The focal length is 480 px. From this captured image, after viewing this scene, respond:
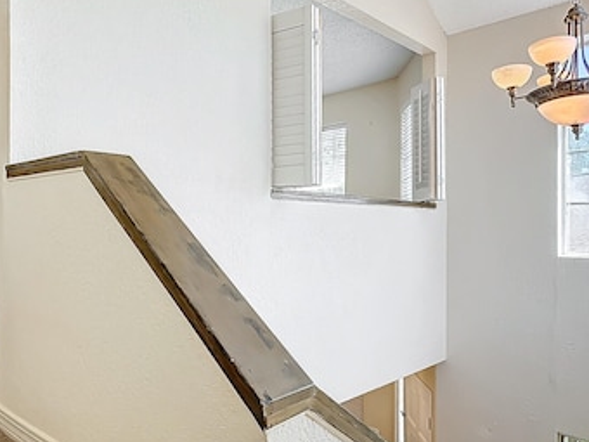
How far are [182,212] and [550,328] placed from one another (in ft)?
9.07

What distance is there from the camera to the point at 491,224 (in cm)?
371

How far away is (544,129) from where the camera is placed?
345 centimetres

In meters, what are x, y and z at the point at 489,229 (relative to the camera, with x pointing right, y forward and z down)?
(1.50, 3.71, 0.07)

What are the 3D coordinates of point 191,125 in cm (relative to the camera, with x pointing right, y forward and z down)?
(-46, 212, -42)

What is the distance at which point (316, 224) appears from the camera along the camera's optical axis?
108 inches

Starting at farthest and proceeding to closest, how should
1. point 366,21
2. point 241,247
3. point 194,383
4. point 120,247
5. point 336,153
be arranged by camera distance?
point 336,153
point 366,21
point 241,247
point 120,247
point 194,383

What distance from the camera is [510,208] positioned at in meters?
3.61

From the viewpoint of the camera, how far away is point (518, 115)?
3.58 metres

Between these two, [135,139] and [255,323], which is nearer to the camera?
[255,323]

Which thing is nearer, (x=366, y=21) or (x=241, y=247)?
(x=241, y=247)

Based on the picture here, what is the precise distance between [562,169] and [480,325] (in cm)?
130

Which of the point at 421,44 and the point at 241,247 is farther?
the point at 421,44

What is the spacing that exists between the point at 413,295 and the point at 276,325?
1431 millimetres

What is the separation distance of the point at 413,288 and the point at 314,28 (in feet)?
6.67

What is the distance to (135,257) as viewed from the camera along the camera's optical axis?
1008 millimetres

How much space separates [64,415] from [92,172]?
67cm

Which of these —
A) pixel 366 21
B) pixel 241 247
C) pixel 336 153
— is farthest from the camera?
pixel 336 153

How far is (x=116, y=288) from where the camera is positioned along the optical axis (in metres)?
1.07

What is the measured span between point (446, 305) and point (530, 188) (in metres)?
1.13

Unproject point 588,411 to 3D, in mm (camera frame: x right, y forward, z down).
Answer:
(1955, 3206, 1273)

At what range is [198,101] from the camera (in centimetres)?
215

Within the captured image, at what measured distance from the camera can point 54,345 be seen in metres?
1.32
